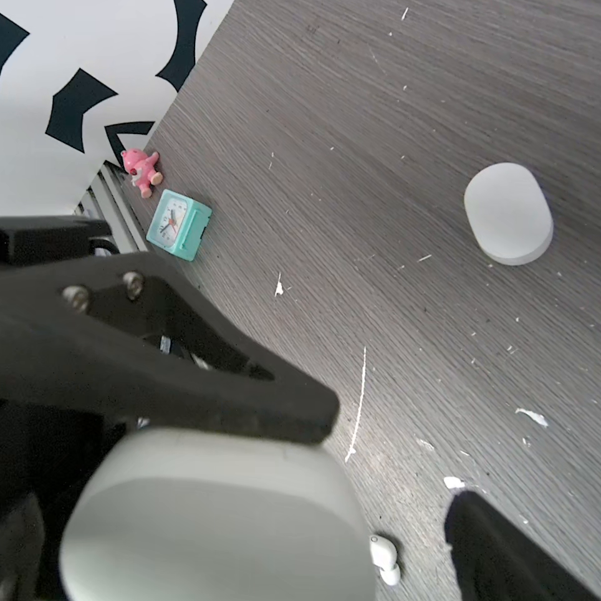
Query: Where does the earbud @ column 384, row 554 sit, left or right, with respect to the gripper?
Result: right
Query: How far past the fingertips, in the pointing direction, is the earbud @ column 384, row 554?
Result: 10.1 cm
Query: Wrist camera view: which way, up or down, to aim the gripper at the earbud @ column 384, row 554?
Result: down
